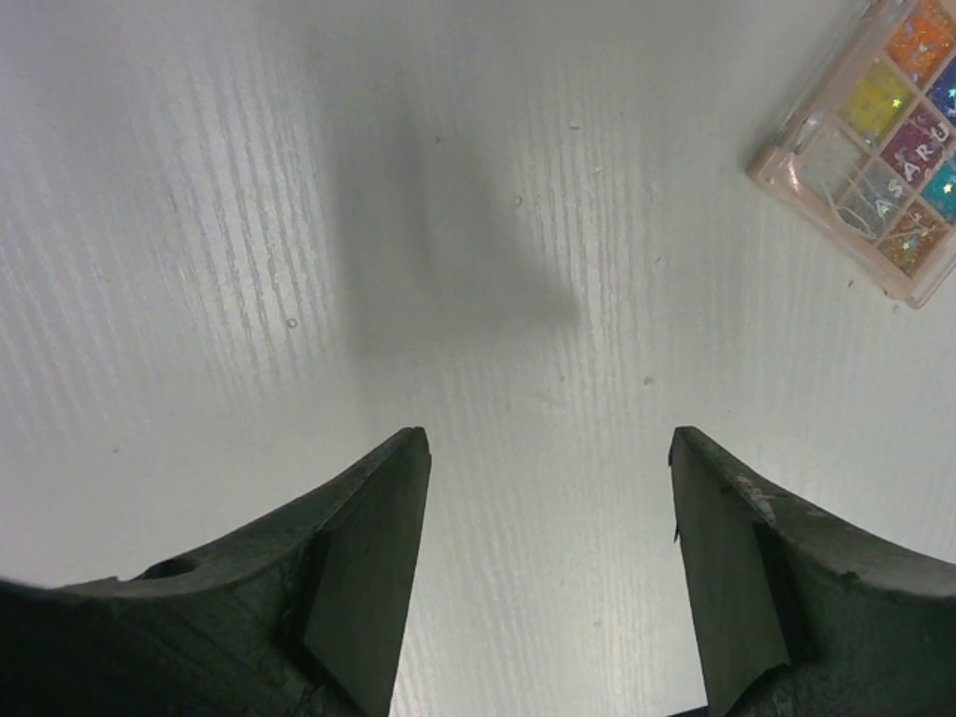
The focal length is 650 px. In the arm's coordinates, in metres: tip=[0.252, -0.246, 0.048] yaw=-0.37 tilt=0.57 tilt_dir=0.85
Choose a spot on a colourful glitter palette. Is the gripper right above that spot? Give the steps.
Colourful glitter palette: at (901, 157)
Spot straight below the gripper: (519, 378)
Offset right in the image ≈ 0.109 m
Offset up in the image ≈ 0.060 m
Image right, in the arm's axes = (cos(yaw), sin(yaw)) = (cos(-0.37), sin(-0.37)) = (0.932, -0.362)
Image up, in the arm's axes = (-sin(yaw), cos(yaw)) = (0.362, 0.932)
Move = offset right × image right + offset up × image up = 0.109 × (0.932, -0.362) + 0.060 × (0.362, 0.932) = (0.123, 0.016) m
Target = tip + move = (0.252, -0.246) + (0.123, 0.016) = (0.375, -0.230) m
Length of the move = √(0.123² + 0.016²) = 0.124 m
Lined up (within 0.02 m)? 0.124 ≥ 0.02, so no
